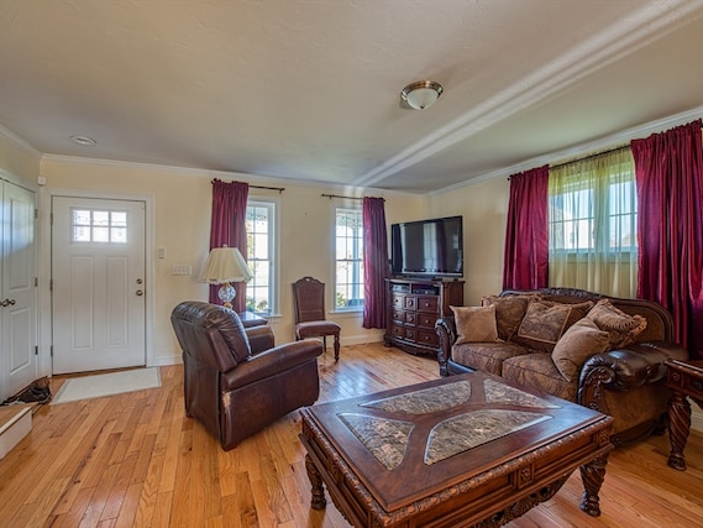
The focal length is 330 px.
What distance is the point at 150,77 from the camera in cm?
203

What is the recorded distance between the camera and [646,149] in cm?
273

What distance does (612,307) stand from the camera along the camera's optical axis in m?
2.59

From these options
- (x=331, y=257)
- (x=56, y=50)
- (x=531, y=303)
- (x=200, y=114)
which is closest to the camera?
(x=56, y=50)

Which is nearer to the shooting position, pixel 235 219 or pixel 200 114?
pixel 200 114

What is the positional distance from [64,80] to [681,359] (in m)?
4.46

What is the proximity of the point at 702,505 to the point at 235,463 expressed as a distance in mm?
2553

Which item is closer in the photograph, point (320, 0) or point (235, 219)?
point (320, 0)

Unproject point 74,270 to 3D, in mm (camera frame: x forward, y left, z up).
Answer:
(3577, 3075, -70)

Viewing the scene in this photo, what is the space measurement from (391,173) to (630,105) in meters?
2.38

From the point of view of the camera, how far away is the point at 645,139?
9.04ft

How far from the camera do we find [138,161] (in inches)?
146

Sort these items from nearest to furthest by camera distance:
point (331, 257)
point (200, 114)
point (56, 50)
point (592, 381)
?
point (56, 50)
point (592, 381)
point (200, 114)
point (331, 257)

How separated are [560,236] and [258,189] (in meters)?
3.62

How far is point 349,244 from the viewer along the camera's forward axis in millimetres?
5067

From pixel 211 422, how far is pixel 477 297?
11.9ft

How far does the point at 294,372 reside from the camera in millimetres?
2520

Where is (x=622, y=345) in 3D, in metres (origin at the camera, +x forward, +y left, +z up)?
(2.31, -1.86, -0.56)

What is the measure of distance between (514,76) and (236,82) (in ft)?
5.80

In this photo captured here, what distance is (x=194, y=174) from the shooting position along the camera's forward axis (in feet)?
13.3

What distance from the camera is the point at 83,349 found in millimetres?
3632

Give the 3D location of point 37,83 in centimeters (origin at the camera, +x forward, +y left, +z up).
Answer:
(209, 204, 117)

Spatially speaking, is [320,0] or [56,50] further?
[56,50]
